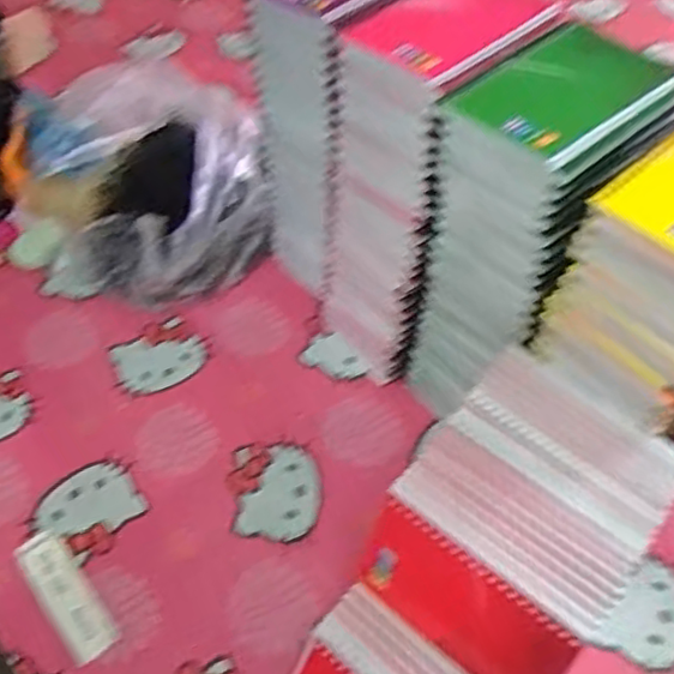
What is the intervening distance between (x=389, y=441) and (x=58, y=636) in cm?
28.1

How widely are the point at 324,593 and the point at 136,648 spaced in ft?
0.443

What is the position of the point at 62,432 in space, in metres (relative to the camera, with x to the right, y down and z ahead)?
(-0.228, 0.079, 0.645)

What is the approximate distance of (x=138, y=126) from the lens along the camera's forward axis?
0.790m

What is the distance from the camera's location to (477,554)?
428 millimetres

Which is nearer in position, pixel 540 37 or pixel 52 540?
pixel 540 37

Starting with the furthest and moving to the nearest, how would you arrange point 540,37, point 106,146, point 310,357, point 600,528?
point 106,146 > point 310,357 > point 540,37 > point 600,528

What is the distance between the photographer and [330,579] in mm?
561

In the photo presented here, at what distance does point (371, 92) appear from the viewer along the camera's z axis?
51.3 cm

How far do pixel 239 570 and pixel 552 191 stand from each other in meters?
0.346

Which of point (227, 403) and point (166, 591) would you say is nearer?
point (166, 591)

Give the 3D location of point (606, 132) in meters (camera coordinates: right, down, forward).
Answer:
(0.151, -0.114, 0.430)

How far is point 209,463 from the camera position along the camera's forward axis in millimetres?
626

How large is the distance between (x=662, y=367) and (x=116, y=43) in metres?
0.935

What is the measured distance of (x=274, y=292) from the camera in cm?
73.6

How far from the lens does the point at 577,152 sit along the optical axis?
1.385ft

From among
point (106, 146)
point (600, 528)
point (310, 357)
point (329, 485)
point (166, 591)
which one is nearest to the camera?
point (600, 528)

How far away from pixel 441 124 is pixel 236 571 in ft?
1.133

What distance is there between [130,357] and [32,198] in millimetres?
215

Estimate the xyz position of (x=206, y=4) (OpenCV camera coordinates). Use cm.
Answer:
(-18.8, -48.2, 111.3)

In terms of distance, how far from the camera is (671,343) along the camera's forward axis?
1.339 ft

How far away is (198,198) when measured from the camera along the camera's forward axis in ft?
2.290

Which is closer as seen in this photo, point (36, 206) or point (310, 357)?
point (310, 357)
